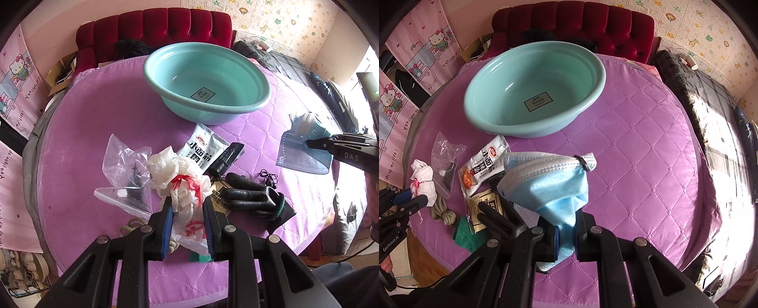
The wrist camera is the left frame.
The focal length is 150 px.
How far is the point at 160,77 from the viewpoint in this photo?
301 mm

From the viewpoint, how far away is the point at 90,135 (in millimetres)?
261

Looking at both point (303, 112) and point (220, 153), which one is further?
point (303, 112)

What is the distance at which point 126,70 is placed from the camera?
1.212 feet

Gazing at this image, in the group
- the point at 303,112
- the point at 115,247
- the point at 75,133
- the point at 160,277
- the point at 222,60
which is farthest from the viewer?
the point at 303,112

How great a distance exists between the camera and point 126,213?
0.212 meters

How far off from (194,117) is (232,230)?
0.224m

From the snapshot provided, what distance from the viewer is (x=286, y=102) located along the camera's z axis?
37.9cm

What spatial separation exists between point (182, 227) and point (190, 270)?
0.520 feet

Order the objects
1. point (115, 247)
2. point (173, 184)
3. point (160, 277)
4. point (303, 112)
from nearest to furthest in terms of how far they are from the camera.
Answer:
point (115, 247)
point (173, 184)
point (160, 277)
point (303, 112)

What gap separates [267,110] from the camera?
0.350m

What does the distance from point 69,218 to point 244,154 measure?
1.220 ft

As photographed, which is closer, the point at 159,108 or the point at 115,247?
the point at 115,247

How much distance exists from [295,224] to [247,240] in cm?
28.4

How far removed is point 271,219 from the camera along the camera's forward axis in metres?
0.198

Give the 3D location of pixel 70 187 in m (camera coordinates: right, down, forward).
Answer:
(-0.232, 0.062, 0.208)

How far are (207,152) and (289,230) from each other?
0.243 m

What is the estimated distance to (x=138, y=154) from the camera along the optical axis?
22.1 centimetres

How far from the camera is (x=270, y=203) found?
0.671 feet

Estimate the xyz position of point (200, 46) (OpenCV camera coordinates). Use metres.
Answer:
(0.030, -0.295, 0.319)

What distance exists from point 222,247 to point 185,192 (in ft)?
0.169

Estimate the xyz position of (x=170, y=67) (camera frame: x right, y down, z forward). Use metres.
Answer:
(-0.046, -0.218, 0.320)
